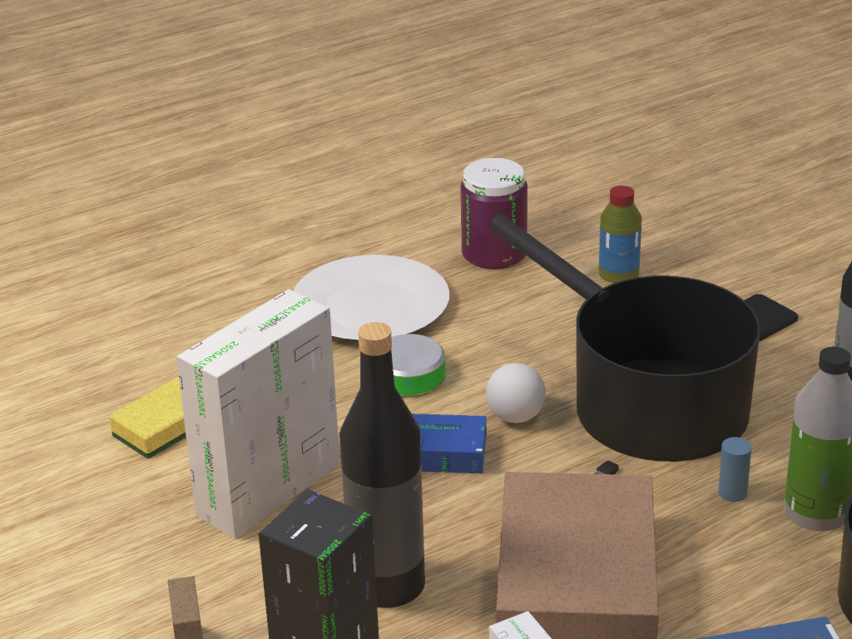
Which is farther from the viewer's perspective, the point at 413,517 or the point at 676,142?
the point at 676,142

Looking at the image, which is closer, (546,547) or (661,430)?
(546,547)

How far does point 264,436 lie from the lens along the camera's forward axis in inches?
71.84

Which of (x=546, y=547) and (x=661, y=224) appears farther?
(x=661, y=224)

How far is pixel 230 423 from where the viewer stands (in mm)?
1775

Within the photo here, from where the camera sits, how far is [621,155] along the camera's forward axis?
252.5 centimetres

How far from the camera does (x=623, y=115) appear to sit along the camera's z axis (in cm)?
262.8

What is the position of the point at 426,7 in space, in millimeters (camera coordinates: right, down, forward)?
(1, -518, 2974)

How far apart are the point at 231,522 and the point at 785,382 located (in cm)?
66.4

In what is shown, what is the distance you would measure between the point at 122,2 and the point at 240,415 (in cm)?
143.0

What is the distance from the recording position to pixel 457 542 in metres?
1.833

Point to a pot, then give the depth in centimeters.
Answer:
(656, 343), 208.2 centimeters

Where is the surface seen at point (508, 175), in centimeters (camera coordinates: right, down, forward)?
(10.3, -18.0, 223.3)

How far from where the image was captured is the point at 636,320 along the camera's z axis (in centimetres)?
206.4

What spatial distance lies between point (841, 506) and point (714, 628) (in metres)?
0.209

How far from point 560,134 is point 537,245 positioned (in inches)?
21.73

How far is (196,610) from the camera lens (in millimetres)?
1663

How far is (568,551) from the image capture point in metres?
1.731

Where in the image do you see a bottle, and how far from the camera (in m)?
(620, 236), 2.204 m
